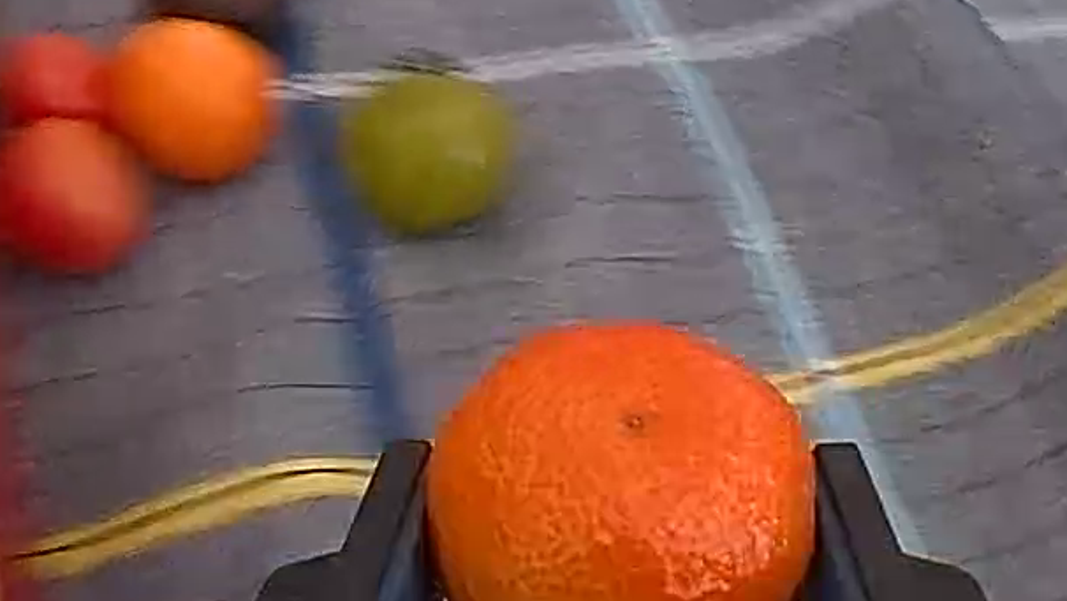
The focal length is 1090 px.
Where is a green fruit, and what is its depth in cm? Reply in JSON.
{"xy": [432, 148], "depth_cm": 23.6}
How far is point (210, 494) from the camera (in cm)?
20.1
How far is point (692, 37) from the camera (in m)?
0.317
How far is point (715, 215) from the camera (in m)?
0.274
